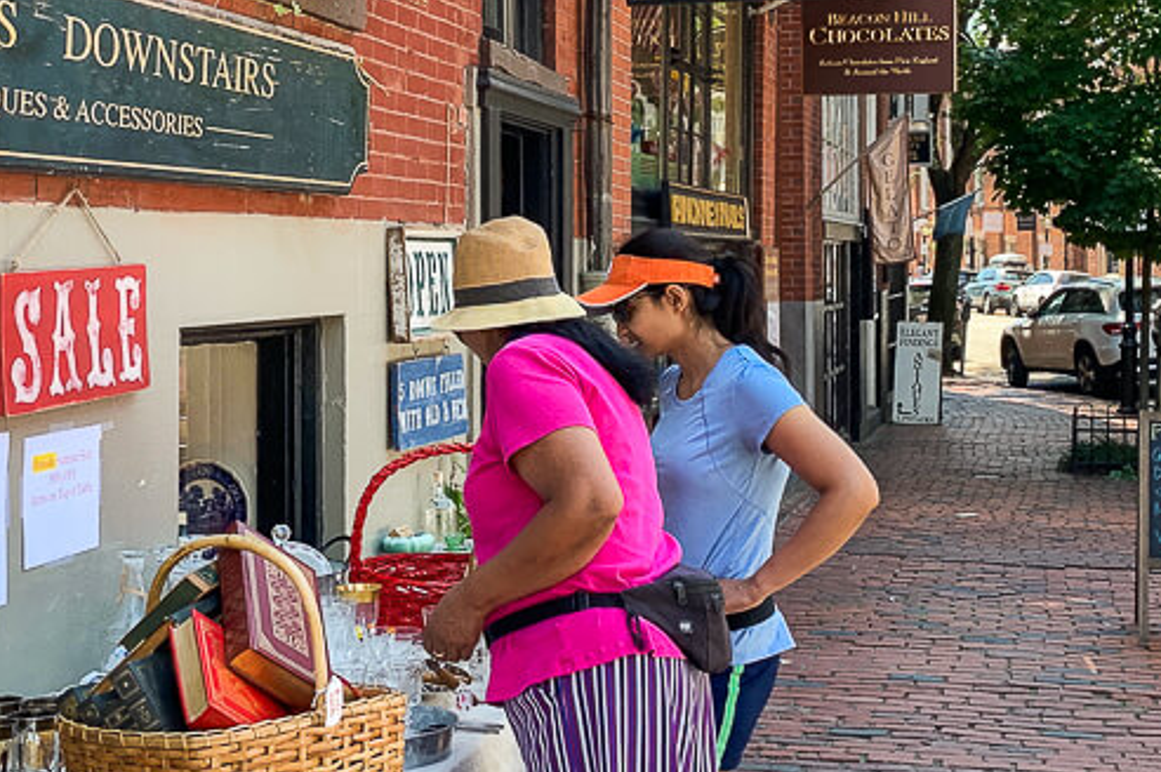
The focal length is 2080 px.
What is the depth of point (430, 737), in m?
4.25
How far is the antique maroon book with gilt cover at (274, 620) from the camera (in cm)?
357.6
